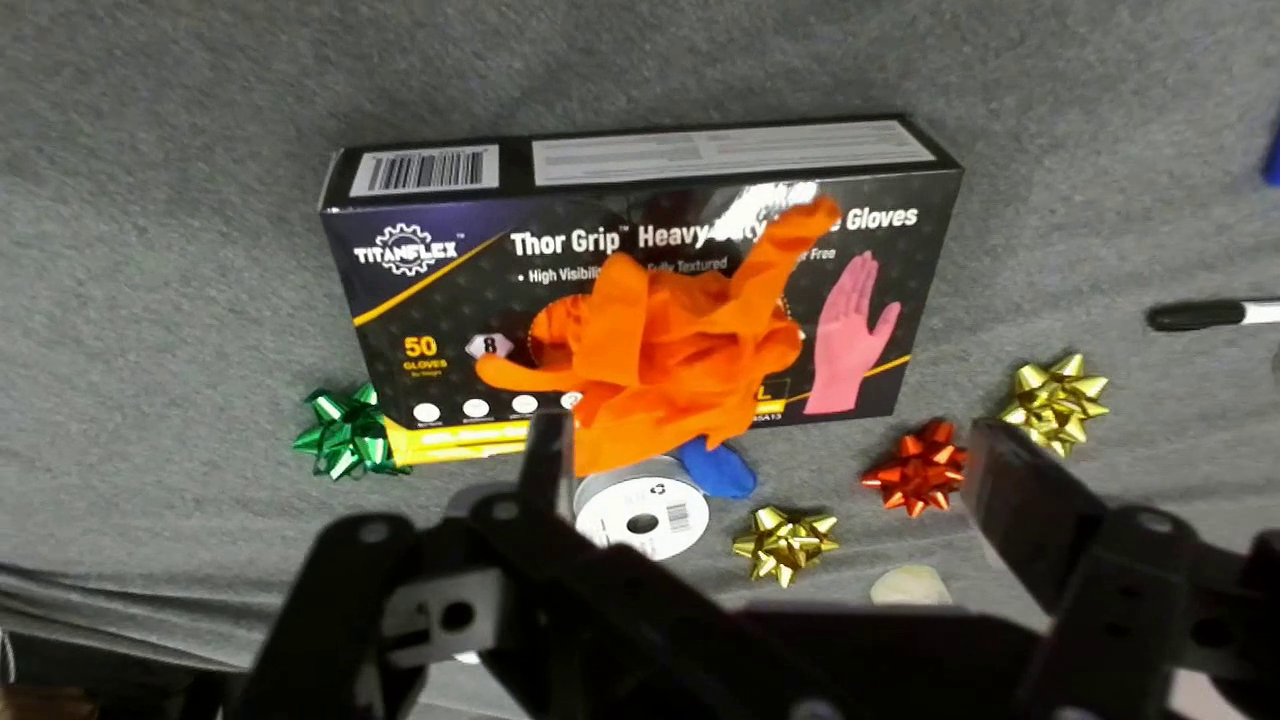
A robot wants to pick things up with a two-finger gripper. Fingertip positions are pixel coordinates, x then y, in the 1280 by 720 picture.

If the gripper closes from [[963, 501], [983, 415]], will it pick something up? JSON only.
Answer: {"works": false, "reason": "misses"}

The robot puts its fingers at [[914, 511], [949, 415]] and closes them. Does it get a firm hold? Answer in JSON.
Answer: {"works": true}

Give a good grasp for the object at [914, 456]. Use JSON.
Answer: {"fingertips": [[856, 502], [971, 448]]}

